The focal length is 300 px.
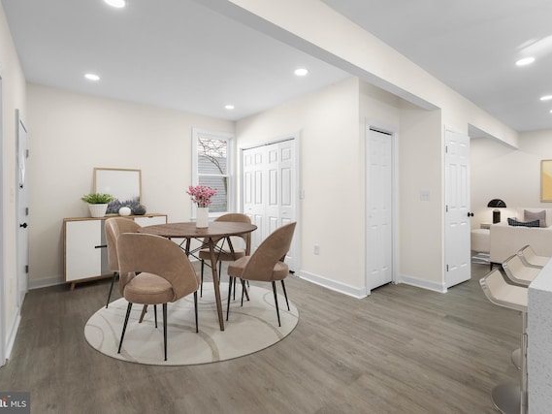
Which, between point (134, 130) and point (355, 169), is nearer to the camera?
point (355, 169)

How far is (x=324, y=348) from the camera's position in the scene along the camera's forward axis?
220cm

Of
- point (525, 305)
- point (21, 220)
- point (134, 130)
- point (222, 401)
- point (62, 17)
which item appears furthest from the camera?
point (134, 130)

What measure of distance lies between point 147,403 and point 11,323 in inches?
61.1

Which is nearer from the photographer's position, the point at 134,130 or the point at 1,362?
the point at 1,362

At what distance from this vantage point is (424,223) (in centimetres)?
371

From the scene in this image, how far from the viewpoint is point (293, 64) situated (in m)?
3.09

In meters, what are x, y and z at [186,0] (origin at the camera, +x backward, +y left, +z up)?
(-2.07, 0.63, 1.45)

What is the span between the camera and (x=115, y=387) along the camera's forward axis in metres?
1.74

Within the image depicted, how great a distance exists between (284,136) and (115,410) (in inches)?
141

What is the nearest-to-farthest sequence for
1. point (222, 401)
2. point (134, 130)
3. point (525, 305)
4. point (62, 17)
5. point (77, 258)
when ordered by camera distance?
point (525, 305) < point (222, 401) < point (62, 17) < point (77, 258) < point (134, 130)

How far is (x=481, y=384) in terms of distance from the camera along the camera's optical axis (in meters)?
1.79

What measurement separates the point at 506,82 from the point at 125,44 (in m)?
4.30

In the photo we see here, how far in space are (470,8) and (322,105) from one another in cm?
177

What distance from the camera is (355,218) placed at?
11.0 feet

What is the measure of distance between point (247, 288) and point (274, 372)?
1539 mm

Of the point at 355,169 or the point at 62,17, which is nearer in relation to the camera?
the point at 62,17

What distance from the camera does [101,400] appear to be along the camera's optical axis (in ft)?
5.32

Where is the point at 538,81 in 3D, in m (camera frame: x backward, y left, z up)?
(-3.61, -3.20, 1.52)

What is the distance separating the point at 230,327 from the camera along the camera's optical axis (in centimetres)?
251

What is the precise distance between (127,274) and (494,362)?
8.97 feet

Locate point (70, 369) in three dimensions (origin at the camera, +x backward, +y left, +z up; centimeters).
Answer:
(-190, 133, -106)

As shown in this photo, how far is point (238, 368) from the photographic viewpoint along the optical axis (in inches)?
76.3
